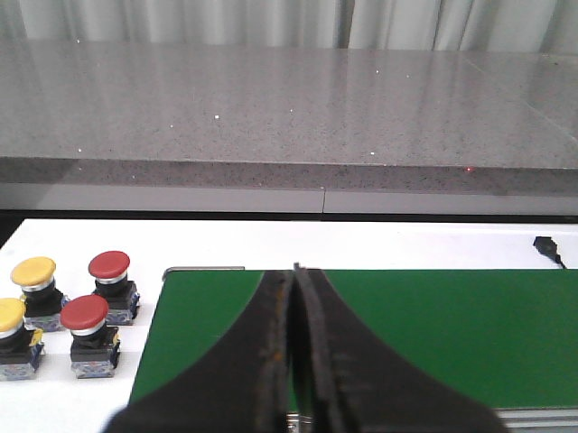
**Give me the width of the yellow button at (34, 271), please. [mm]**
around 36 millimetres

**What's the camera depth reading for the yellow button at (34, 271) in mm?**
around 419 millimetres

